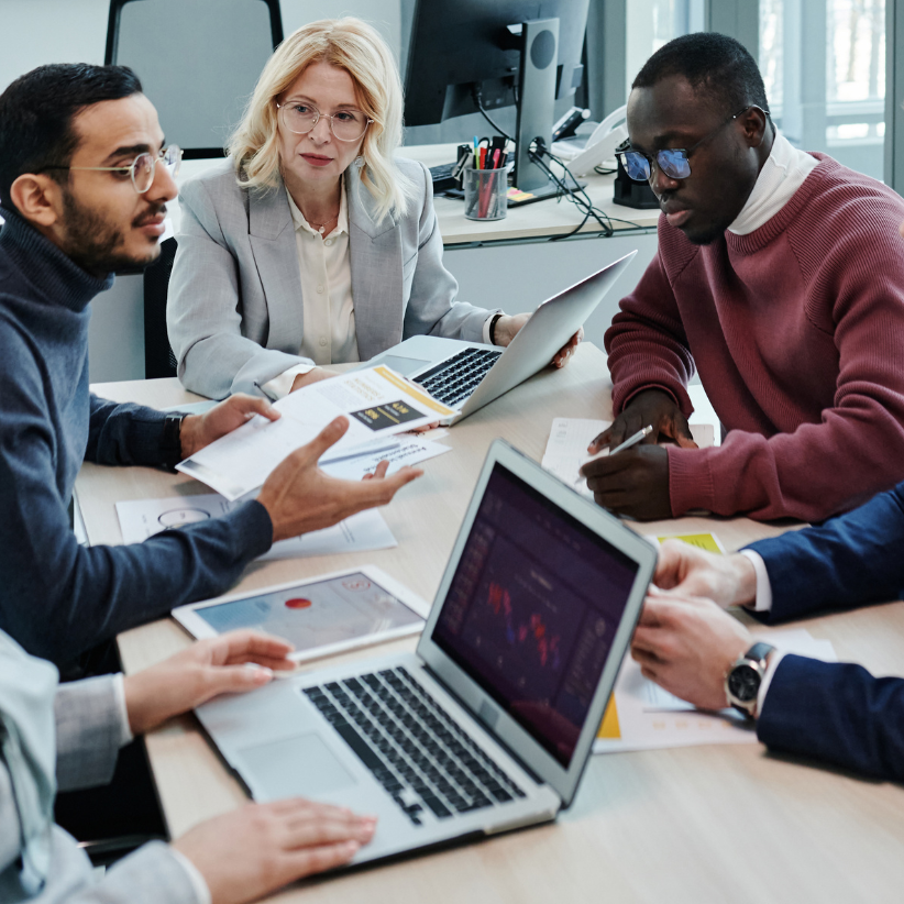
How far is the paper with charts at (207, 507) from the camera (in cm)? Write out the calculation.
Edges: (118, 516), (396, 540)
Actual size: about 36.6 cm
Size in pixels = sqrt((396 - 118)^2 + (540 - 516)^2) = 279 px
Focal length: about 1270 px
Depth = focal length * actual size / size in pixels = 1270 * 36.6 / 279 = 166.6 cm
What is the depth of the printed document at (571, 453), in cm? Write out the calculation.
Edges: (604, 420), (585, 496)
Actual size: about 11.8 cm
Size in pixels = sqrt((604 - 585)^2 + (496 - 420)^2) = 78 px
Depth = focal length * actual size / size in pixels = 1270 * 11.8 / 78 = 192.1 cm
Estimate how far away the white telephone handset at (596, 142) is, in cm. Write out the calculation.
Edges: (626, 105), (571, 172)
Actual size: about 23.9 cm
Size in pixels = sqrt((626 - 571)^2 + (172 - 105)^2) = 87 px
Depth = focal length * actual size / size in pixels = 1270 * 23.9 / 87 = 348.9 cm
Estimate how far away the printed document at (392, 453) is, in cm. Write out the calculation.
Edges: (325, 472), (443, 444)
Actual size: about 17.6 cm
Size in pixels = sqrt((443 - 325)^2 + (472 - 444)^2) = 121 px
Depth = focal length * actual size / size in pixels = 1270 * 17.6 / 121 = 184.7 cm
